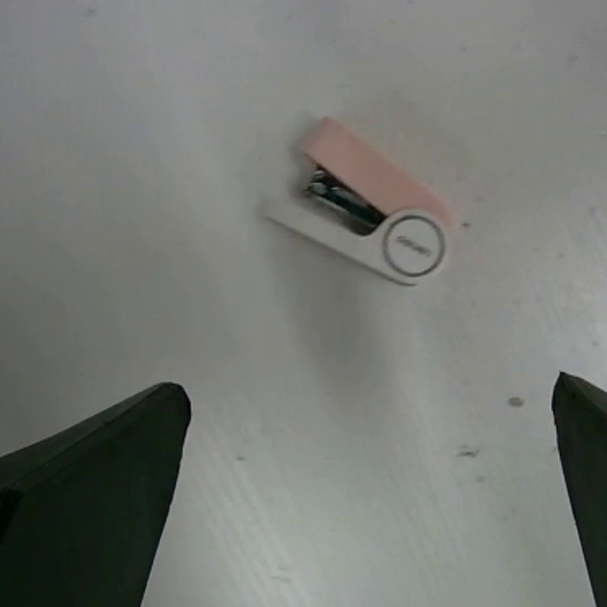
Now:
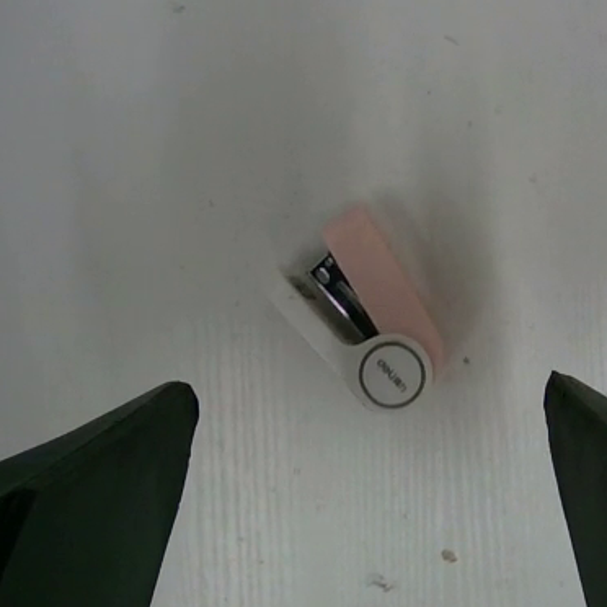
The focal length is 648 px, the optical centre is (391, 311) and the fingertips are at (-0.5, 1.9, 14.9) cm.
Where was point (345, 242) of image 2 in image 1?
[329, 151]
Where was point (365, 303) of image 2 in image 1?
[367, 196]
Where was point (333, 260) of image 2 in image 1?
[325, 171]
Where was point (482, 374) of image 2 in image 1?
[486, 233]
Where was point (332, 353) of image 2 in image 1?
[350, 246]
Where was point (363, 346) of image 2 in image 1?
[378, 231]
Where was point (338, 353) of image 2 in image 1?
[357, 244]
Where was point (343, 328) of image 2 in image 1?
[353, 225]
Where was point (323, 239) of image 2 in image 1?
[308, 155]
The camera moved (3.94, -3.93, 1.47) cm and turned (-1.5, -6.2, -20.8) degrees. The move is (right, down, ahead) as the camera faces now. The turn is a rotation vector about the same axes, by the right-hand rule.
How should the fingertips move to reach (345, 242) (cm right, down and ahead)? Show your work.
In image 1: (329, 151)
Lens distortion: small
Without the rotation = (329, 151) rotated by (1.5, 6.2, 20.8) degrees = (462, 134)
Disparity in x = 462 − 345 = 117 px
Pixels from centre = 462 − 391 = 71 px
Depth = (focal length × move right − pixels from centre × move ahead) / disparity = (648 × 3.94 − 71 × 1.47) / 117 = (2553.12 − 104.37) / 117 = 2448.75 / 117 = 20.9 cm
Right of the camera = (x − centre x) × depth / focal length = (345 − 391) × 20.9 / 648 = -1.5 cm
Down from the camera = (y − centre y) × depth / focal length = (242 − 311) × 20.9 / 648 = -2.2 cm
Offset = (right, down, depth) − fingertips = (-1.5, -2.2, 20.9) − (-0.5, 1.9, 14.9) = (-1.0, -4.1, 6.0) cm
Would the fingertips close on that exact spot? no
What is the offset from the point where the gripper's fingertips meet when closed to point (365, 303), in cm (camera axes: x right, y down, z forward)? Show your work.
In image 1: (367, 196)
Lens distortion: small
Without the rotation = (367, 196) rotated by (1.5, 6.2, 20.8) degrees = (482, 190)
Disparity in x = 482 − 365 = 117 px
Pixels from centre = 482 − 391 = 91 px
Depth = (focal length × move right − pixels from centre × move ahead) / disparity = (648 × 3.94 − 91 × 1.47) / 117 = (2553.12 − 133.77) / 117 = 2419.35 / 117 = 20.7 cm
Right of the camera = (x − centre x) × depth / focal length = (365 − 391) × 20.7 / 648 = -0.8 cm
Down from the camera = (y − centre y) × depth / focal length = (303 − 311) × 20.7 / 648 = -0.3 cm
Offset = (right, down, depth) − fingertips = (-0.8, -0.3, 20.7) − (-0.5, 1.9, 14.9) = (-0.3, -2.2, 5.8) cm
Would the fingertips close on that exact spot? no
